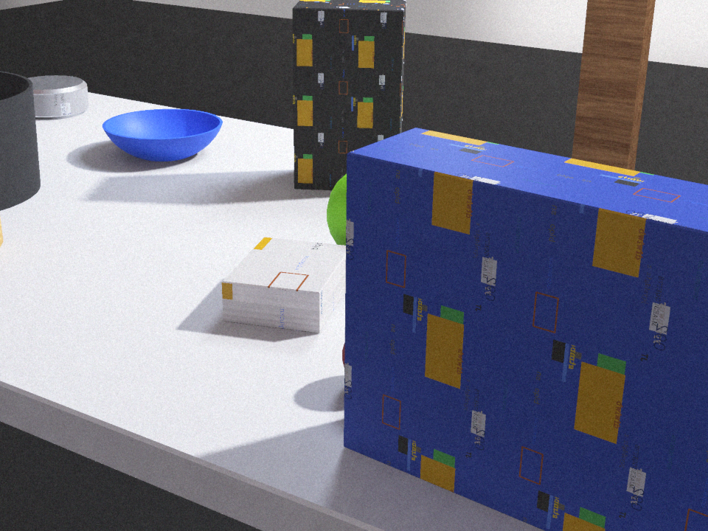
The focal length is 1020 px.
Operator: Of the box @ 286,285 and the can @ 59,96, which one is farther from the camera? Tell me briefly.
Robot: The can is more distant.
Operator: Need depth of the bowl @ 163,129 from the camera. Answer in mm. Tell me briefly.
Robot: Around 1092 mm.
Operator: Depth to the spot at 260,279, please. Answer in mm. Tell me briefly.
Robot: I'd say 683 mm.
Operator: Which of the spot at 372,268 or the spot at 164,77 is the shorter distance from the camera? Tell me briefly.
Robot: The spot at 372,268, by the look of it.
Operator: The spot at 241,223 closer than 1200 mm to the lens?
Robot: yes
